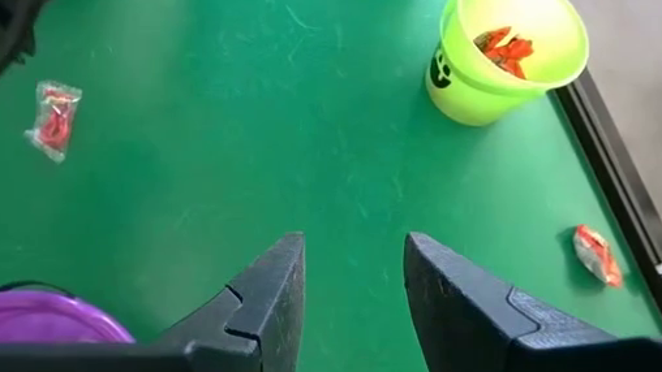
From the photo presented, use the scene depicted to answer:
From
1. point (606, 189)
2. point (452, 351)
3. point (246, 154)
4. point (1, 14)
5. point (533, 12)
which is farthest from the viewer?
point (606, 189)

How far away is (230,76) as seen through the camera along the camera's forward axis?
461mm

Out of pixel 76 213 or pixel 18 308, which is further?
pixel 76 213

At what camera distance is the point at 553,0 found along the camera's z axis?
17.91 inches

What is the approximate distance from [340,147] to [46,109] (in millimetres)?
292

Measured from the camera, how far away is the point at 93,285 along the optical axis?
0.361 m

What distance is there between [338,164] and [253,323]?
0.394m

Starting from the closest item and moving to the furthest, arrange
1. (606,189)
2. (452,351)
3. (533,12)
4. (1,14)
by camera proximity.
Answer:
(452,351)
(1,14)
(533,12)
(606,189)

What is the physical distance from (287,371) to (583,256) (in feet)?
1.596

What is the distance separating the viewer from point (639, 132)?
5.764 feet

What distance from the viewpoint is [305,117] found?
0.464 metres

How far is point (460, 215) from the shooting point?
1.525 feet

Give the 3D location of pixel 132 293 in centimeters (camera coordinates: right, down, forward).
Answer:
(-17.4, 9.4, 36.6)

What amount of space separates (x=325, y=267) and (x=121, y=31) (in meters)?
0.332

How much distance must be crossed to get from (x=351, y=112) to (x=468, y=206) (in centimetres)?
16.7

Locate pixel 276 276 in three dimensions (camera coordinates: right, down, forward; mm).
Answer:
(-10, 17, 78)

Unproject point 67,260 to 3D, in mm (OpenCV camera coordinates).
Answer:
(-230, 65, 362)

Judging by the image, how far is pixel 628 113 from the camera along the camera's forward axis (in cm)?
177.8

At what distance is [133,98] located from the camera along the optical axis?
427 mm

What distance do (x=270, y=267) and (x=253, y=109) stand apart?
38.9 cm

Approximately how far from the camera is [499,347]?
0.203 feet

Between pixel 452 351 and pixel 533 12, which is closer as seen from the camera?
pixel 452 351
